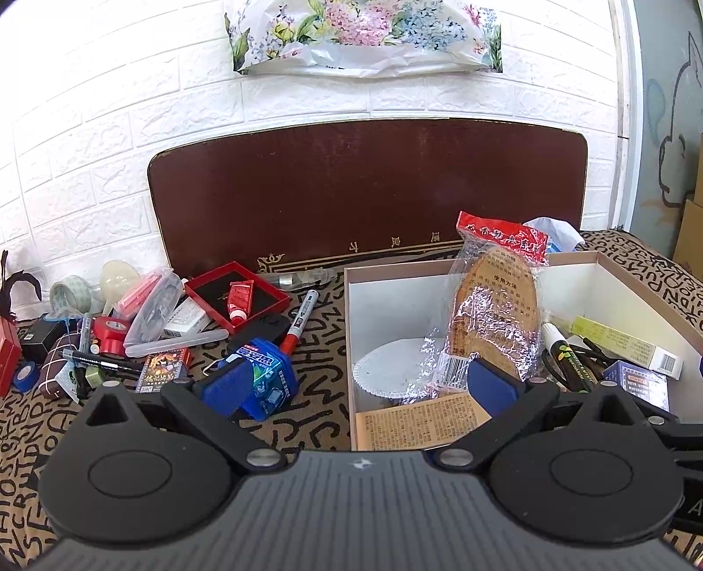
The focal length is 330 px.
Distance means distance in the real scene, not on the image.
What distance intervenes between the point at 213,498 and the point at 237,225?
48.4cm

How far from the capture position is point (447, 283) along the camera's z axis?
0.27 meters

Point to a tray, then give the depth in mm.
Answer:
[212, 291], 451 mm

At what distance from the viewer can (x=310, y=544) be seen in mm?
39

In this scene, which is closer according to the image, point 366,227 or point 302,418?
point 302,418

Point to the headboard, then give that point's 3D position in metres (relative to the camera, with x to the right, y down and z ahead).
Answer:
[364, 193], at (0.008, -0.146, 0.501)

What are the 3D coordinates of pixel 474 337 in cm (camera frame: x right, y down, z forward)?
(8.5, 3.7, 23.5)

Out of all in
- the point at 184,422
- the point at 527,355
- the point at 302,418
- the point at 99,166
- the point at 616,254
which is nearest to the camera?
the point at 184,422

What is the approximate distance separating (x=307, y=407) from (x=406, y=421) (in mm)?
155

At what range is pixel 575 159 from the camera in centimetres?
54.1

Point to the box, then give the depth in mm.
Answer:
(607, 264), 292 mm

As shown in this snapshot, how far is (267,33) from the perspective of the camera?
1.067ft

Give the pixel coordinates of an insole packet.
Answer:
(497,308)

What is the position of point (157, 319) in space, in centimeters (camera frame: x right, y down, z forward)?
(-27.8, 4.3, 39.6)

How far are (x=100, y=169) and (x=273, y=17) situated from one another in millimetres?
352

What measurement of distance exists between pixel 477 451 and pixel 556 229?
0.43 meters

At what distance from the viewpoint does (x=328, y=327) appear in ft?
1.34

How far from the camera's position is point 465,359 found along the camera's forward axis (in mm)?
225

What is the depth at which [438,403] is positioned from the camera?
17.8 cm

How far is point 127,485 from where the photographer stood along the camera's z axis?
42mm

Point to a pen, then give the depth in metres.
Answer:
[298,320], 0.404 metres

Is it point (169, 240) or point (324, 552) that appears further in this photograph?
point (169, 240)
